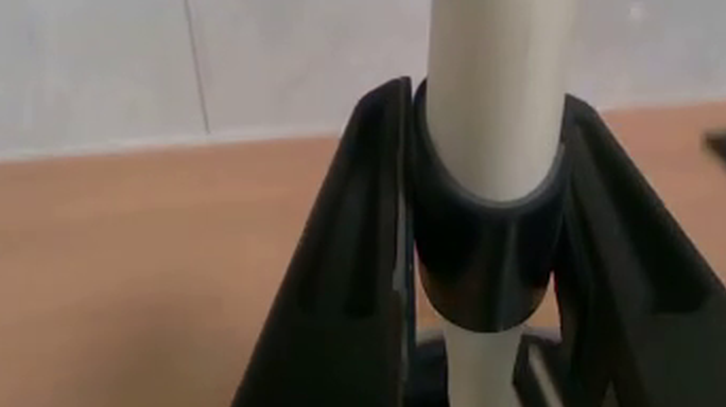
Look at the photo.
How far apart are the point at x=136, y=357 and the point at x=18, y=367 in real space, point to point?
Options: 2 inches | 3 inches
=> 3 inches
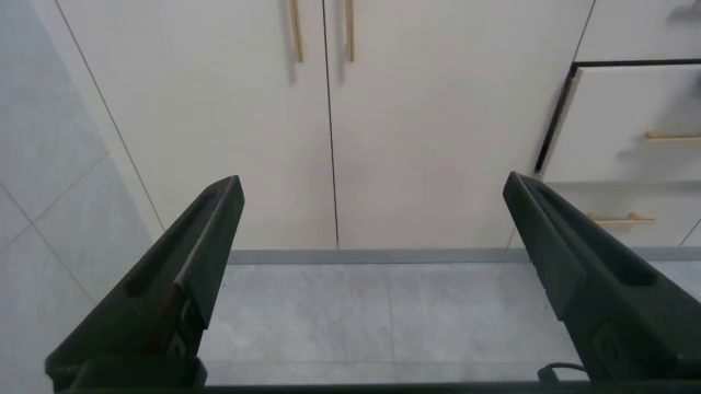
How far apart are the pale grey tiled floor located at x=363, y=317 and the point at x=45, y=230 in real space, point to point?
Options: 25 inches | 44 inches
=> 25 inches
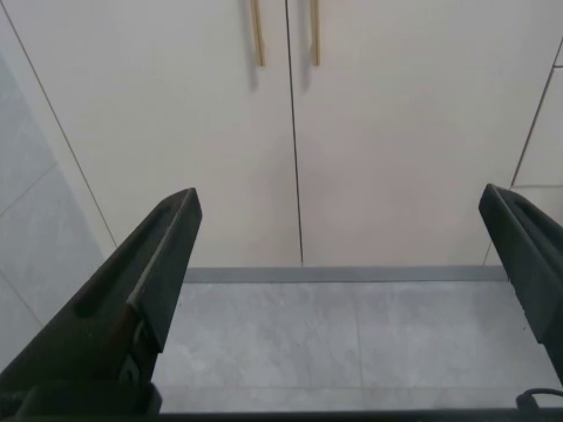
How far apart are the cabinet doors located at x=292, y=118 and the point at x=243, y=341 in real space, point to point?
Options: 20 inches | 43 inches
=> 20 inches
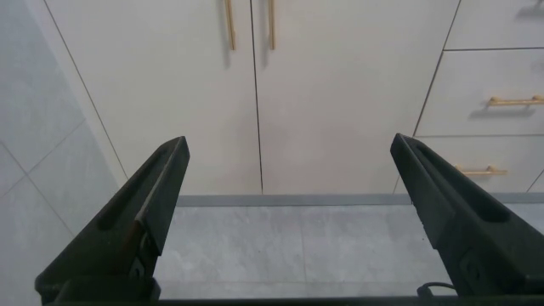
How far apart are the grey floor located at x=289, y=246 and the cupboard doors located at x=254, y=85 in real space, point to point?
Options: 13 inches | 20 inches
=> 20 inches
